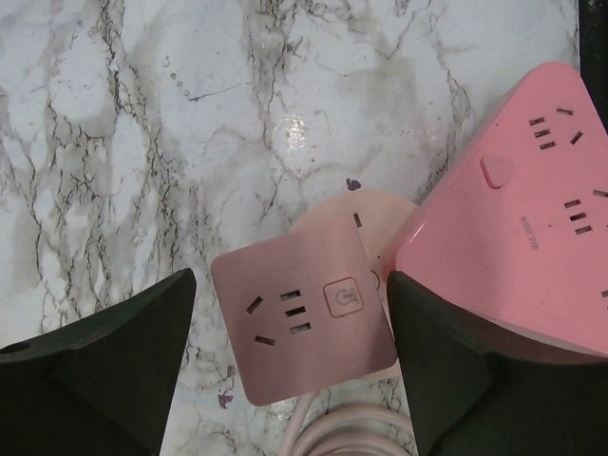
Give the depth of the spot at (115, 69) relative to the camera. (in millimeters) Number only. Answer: 258
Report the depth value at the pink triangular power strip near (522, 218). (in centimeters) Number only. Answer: 16.8
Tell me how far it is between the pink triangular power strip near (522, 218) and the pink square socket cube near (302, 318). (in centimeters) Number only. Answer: 11.1
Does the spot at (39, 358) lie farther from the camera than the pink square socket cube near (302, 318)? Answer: no
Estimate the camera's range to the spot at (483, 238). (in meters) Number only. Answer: 0.167
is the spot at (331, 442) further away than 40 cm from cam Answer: no
